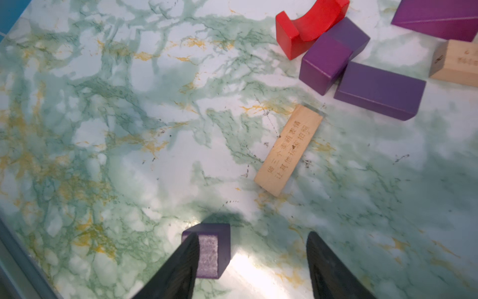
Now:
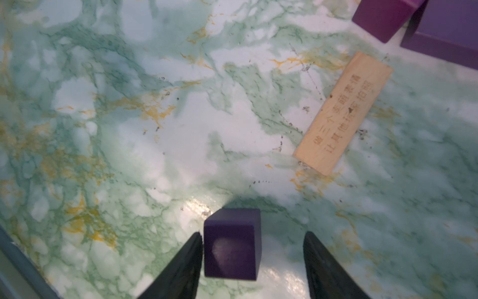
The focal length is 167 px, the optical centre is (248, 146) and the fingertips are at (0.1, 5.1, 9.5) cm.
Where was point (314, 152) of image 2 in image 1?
[267, 178]
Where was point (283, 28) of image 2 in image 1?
[250, 83]
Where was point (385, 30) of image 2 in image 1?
[319, 88]
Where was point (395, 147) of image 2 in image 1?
[332, 174]
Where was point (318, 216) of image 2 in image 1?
[275, 229]
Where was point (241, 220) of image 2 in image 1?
[216, 232]
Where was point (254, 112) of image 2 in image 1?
[228, 146]
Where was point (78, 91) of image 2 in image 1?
[93, 129]
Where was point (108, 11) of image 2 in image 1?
[121, 69]
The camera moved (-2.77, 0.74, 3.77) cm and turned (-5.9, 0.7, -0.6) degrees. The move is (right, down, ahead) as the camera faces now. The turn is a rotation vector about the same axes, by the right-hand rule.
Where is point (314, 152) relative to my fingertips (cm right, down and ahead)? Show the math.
Same point in image 1: (267, 178)
Lens distortion: small
Corrected for the turn = (267, 178) rotated by (5.9, -0.7, 0.6) degrees = (264, 161)
Parallax in x = 264 - 314 = -50 px
Pixels from centre = 264 - 248 = 16 px
Depth = (focal length * move right - pixels from centre * move ahead) / parallax = (167 * (-2.77) - 16 * 3.77) / (-50) = (-462.59 - 60.32) / (-50) = -522.91 / (-50) = 10.5 cm
Right of the camera = (x - centre x) * depth / focal length = (314 - 248) * 10.5 / 167 = 4.1 cm
Down from the camera = (y - centre y) * depth / focal length = (152 - 146) * 10.5 / 167 = 0.4 cm
From the fingertips = (right, down, depth) - fingertips = (4.1, 0.4, 10.5) - (0.1, 5.1, 9.5) = (4.0, -4.7, 1.0) cm
Between the fingers? no
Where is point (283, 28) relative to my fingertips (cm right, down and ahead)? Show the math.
Same point in image 1: (250, 83)
Lens distortion: small
Corrected for the turn = (250, 83) rotated by (5.9, -0.7, 0.6) degrees = (249, 63)
Parallax in y = 63 - 28 = 35 px
Pixels from centre = 63 - 146 = -83 px
Depth = (focal length * move down - pixels from centre * move ahead) / parallax = (167 * 0.74 - (-83) * 3.77) / 35 = (123.58 - (-312.91)) / 35 = 436.49 / 35 = 12.5 cm
Right of the camera: about 2.6 cm
Down from the camera: about -8.2 cm
From the fingertips = (right, down, depth) - fingertips = (2.6, -8.2, 12.5) - (0.1, 5.1, 9.5) = (2.5, -13.3, 3.0) cm
Between the fingers? no
